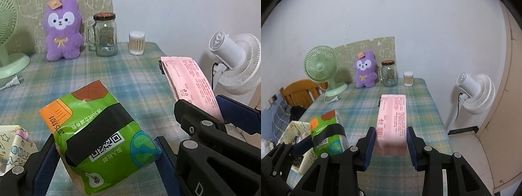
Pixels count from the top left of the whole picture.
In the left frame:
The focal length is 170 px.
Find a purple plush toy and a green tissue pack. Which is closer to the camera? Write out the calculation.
Purple plush toy: at (62, 30), depth ≈ 51.2 cm
Green tissue pack: at (99, 137), depth ≈ 10.0 cm
Depths: 10.0 < 51.2
Answer: green tissue pack
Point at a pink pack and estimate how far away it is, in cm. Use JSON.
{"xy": [189, 79], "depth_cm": 14.5}
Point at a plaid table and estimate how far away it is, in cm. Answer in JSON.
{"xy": [104, 71], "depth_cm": 48.6}
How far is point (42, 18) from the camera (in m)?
0.56
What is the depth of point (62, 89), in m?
0.43
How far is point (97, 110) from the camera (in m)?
0.11
